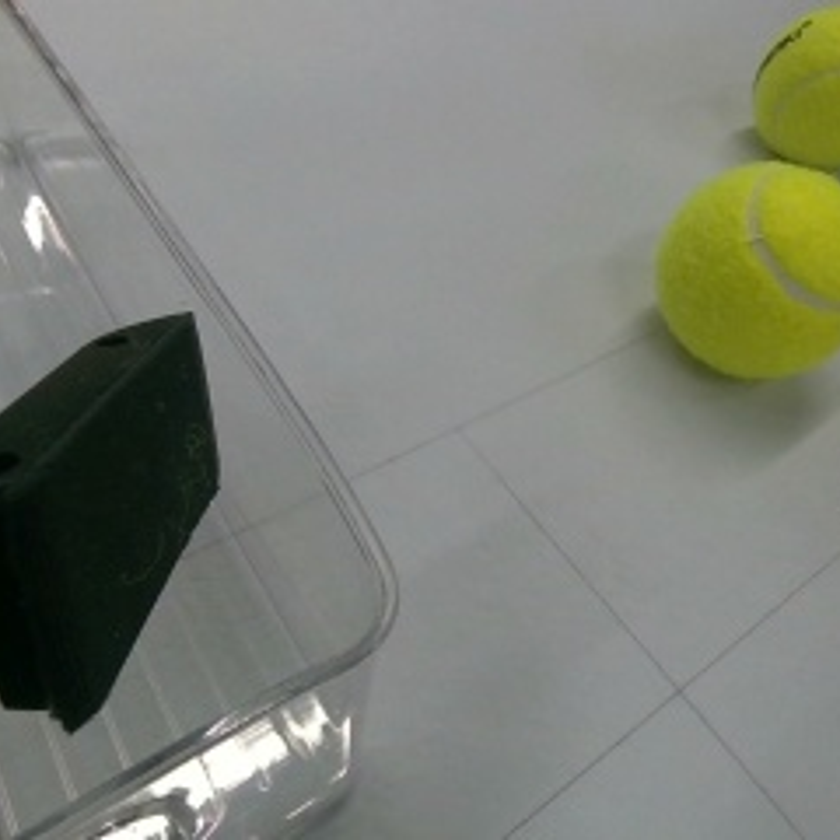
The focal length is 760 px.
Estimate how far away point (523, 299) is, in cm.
25.9
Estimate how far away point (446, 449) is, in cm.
21.4
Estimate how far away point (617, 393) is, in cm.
23.9
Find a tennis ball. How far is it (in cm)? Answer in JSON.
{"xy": [768, 257], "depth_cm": 20.9}
